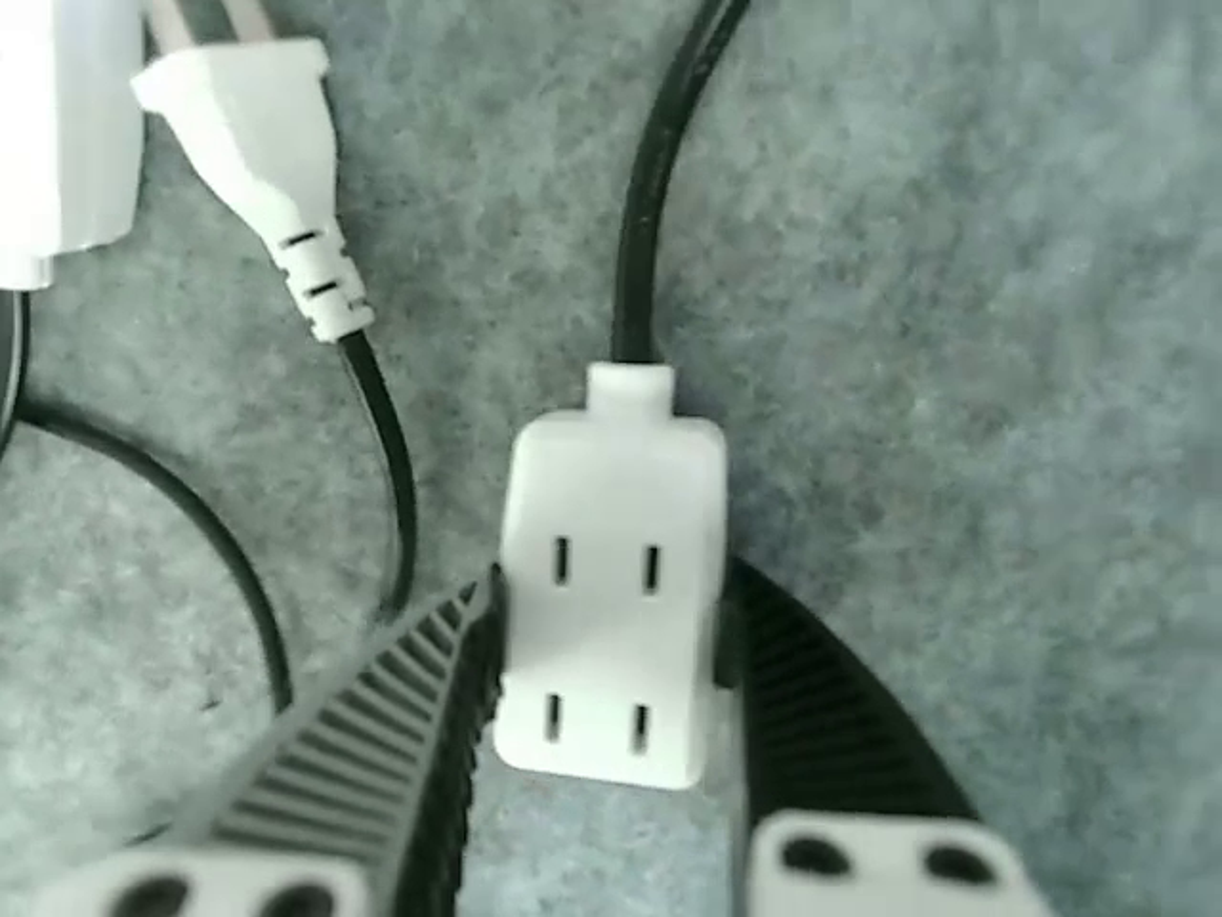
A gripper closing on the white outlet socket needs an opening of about 2.9cm.
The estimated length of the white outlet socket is 5.5cm.
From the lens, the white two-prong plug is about 10.7cm away.
